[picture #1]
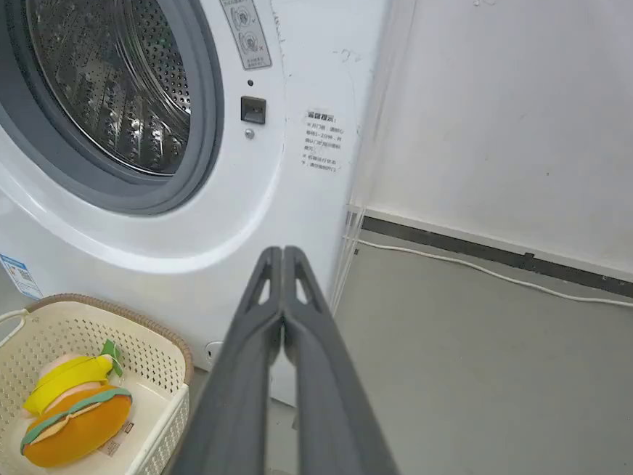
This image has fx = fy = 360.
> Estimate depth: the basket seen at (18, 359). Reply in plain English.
The basket seen at (18, 359) sits about 0.484 m away.
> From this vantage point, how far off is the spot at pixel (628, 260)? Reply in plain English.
Around 0.826 m.
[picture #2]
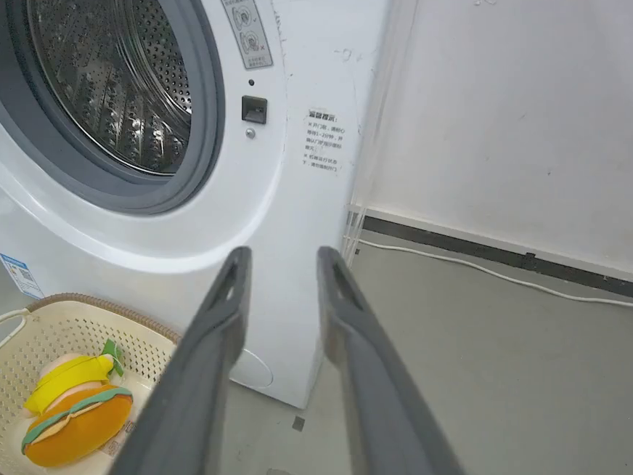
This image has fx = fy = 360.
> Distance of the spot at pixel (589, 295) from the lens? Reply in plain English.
Roughly 0.851 m.
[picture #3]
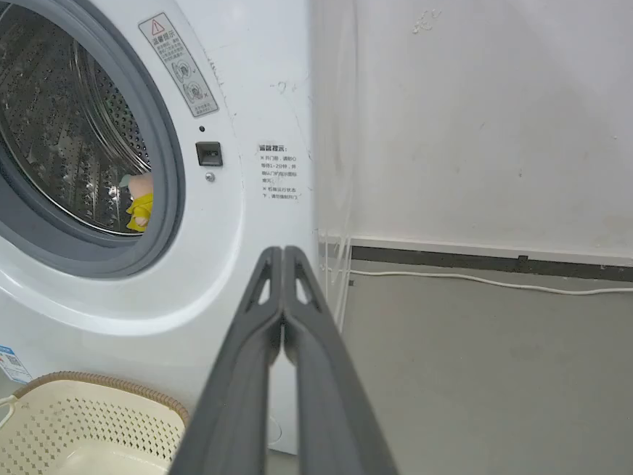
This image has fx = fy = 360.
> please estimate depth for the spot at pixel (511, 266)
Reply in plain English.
About 0.876 m.
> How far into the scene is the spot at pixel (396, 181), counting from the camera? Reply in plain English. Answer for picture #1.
The camera is 0.868 m from the spot at pixel (396, 181).
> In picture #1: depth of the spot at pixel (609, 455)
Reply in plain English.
0.596 m from the camera.
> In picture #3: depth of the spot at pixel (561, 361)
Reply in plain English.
0.692 m, roughly.
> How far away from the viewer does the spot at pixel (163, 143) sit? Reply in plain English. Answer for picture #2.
Approximately 0.468 m.
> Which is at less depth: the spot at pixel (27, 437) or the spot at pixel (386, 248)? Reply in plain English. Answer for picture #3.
The nearer one is the spot at pixel (27, 437).
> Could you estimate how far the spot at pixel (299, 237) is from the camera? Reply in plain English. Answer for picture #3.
That's 0.311 m.
